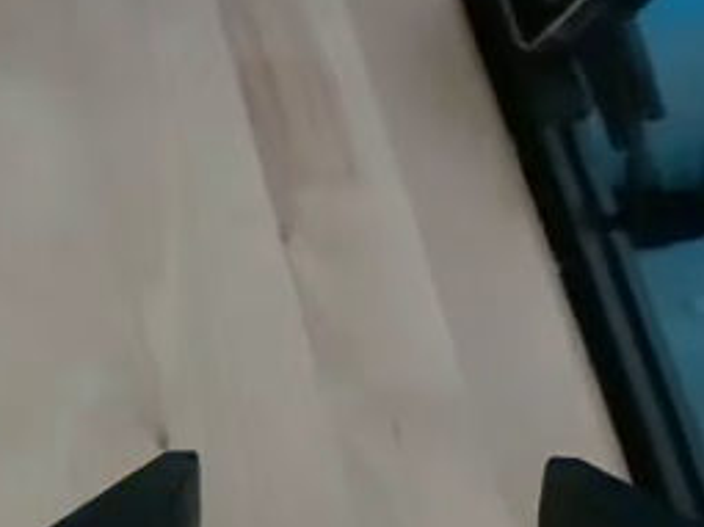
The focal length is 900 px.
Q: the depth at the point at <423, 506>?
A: 25.9cm
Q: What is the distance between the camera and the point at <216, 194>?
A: 27.6cm
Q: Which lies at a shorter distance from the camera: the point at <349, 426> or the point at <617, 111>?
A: the point at <349, 426>
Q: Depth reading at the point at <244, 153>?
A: 28.5cm
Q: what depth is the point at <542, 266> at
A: 30.8cm
